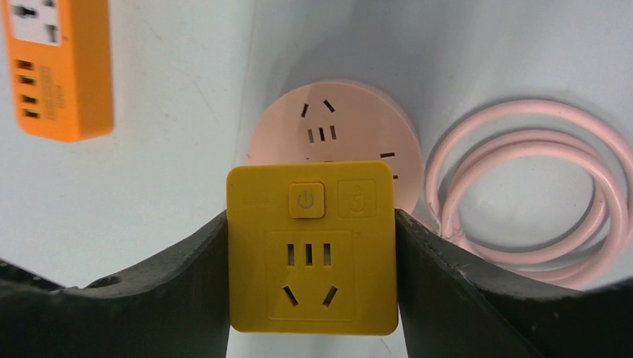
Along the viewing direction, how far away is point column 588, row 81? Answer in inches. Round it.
7 in
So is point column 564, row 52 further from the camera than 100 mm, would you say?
Yes
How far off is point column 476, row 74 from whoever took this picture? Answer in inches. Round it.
8 in
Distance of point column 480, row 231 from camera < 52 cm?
Yes
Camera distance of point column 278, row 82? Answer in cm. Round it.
22 cm
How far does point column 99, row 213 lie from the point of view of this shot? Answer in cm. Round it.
29 cm
